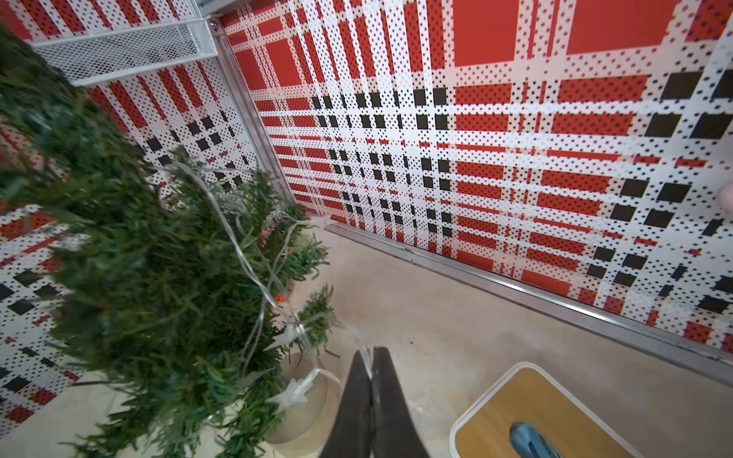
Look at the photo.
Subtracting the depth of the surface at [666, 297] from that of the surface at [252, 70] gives 21.4 cm.
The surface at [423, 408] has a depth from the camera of 31.5 cm.
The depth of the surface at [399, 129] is 42.7 cm.
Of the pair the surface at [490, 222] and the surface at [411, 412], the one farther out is the surface at [490, 222].
